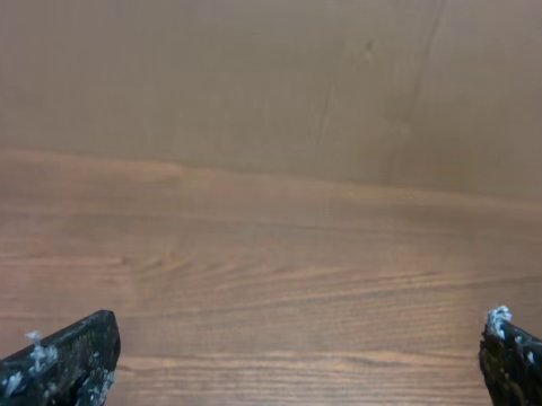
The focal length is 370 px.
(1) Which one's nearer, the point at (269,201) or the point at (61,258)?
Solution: point at (61,258)
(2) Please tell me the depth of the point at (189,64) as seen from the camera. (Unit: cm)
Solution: 55.3
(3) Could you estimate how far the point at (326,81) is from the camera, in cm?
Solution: 57.7
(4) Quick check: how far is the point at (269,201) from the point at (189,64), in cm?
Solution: 23.3
